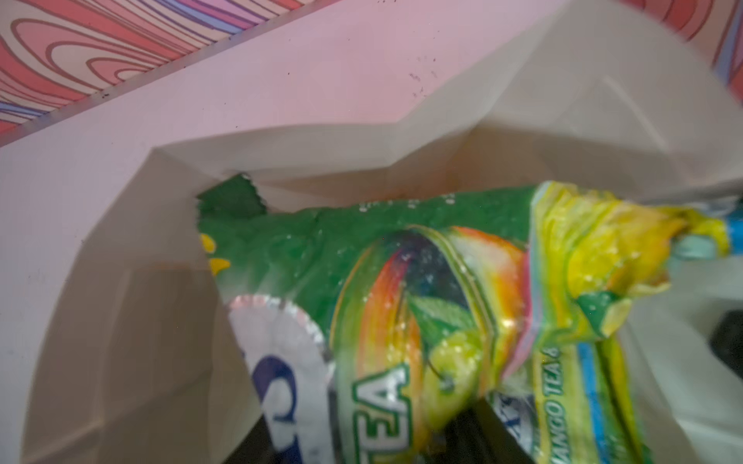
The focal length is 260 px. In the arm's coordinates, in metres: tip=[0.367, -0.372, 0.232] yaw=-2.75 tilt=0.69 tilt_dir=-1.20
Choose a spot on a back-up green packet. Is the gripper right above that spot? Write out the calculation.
Back-up green packet: pixel (396, 303)
Spot straight below the gripper: (372, 378)
Offset right in the picture ≈ 0.005 m
Offset up in the picture ≈ 0.026 m
Picture right, in the arm's axes = (cos(yaw), sin(yaw)) = (cos(-2.75), sin(-2.75)) = (-0.924, -0.382)
Picture up, in the arm's axes = (-sin(yaw), cos(yaw)) = (0.382, -0.924)
Move = offset right × picture right + offset up × picture up = 0.005 × (-0.924, -0.382) + 0.026 × (0.382, -0.924) = (0.005, -0.026) m
Target = tip + move = (0.367, -0.372) + (0.005, -0.026) = (0.372, -0.398) m
Distance to move = √(0.005² + (-0.026)²) = 0.026 m
Lined up (within 0.02 m)? 0.026 ≥ 0.02, so no
